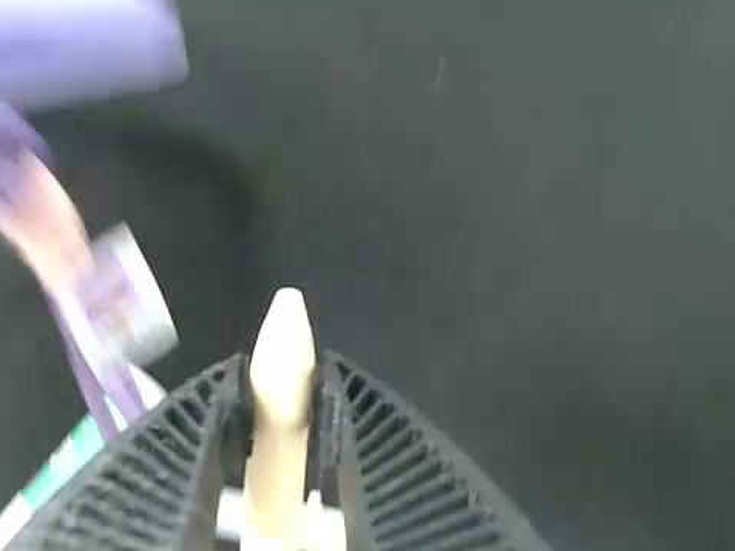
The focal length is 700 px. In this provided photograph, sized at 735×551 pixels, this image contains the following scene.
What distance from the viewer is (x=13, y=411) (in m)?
0.27

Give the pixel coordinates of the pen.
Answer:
(283, 361)

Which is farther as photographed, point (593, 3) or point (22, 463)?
point (593, 3)

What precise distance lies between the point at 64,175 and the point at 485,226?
190 mm

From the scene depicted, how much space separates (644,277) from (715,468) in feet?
0.28

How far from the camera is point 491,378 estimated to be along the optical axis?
0.976ft

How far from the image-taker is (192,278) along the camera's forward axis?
297 millimetres

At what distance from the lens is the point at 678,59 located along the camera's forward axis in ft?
1.18

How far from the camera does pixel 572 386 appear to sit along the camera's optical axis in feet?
0.98

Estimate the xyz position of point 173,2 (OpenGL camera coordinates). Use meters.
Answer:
(-0.095, 0.134, -0.341)

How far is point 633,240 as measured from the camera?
12.82 inches

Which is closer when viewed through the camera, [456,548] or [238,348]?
[456,548]

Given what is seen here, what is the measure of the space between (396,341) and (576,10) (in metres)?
0.20

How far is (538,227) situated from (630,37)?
0.12 meters

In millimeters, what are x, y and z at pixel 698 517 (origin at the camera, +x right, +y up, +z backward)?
(131, -96, -287)

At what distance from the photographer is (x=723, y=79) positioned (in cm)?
35.9

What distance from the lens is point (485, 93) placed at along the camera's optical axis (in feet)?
1.12
